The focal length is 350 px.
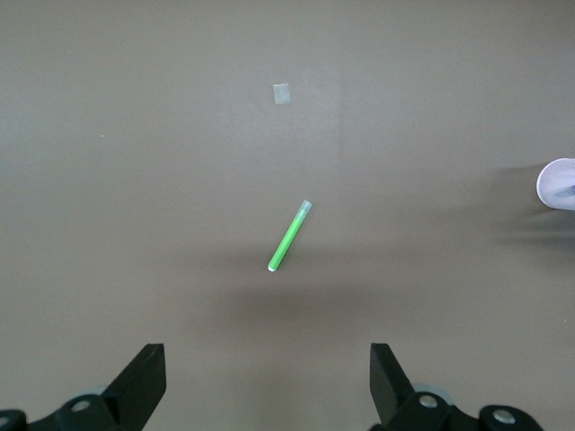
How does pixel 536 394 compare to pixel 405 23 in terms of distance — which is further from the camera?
pixel 536 394

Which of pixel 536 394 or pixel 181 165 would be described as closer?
pixel 181 165

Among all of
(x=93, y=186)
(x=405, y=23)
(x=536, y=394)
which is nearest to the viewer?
(x=405, y=23)

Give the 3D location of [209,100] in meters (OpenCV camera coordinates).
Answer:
(-0.128, -0.190, 0.553)

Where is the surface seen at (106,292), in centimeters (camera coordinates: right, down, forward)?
(-32.6, 12.9, 61.3)

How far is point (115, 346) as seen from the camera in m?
0.630

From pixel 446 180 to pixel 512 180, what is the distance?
10.7cm

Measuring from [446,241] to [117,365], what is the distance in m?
0.628

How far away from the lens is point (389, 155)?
1.836 ft

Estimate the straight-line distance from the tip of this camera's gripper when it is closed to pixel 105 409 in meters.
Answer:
0.077

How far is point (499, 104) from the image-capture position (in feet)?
1.777

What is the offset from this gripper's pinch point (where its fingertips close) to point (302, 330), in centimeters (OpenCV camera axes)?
(3.1, 13.5, 44.9)

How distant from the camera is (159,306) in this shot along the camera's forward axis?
0.614m

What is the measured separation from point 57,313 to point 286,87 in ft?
1.853

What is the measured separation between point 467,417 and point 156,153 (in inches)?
22.25

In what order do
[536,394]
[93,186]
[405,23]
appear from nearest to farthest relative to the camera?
[405,23]
[93,186]
[536,394]

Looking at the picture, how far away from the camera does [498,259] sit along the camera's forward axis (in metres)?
0.583

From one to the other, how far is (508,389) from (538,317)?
14.3 cm

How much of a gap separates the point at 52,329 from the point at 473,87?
0.830m

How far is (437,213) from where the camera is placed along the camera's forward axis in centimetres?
57.3

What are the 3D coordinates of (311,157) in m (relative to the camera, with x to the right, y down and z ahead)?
(0.034, -0.100, 0.564)

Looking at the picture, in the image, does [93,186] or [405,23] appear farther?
[93,186]

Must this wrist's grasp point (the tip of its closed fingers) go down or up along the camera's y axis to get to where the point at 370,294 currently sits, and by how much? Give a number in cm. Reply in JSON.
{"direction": "down", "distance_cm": 6.6}

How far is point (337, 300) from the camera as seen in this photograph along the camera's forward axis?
1.977ft

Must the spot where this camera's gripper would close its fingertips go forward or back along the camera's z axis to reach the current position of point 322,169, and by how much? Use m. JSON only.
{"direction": "forward", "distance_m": 0.402}

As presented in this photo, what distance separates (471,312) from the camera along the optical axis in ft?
1.965

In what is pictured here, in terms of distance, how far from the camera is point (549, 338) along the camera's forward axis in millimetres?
603
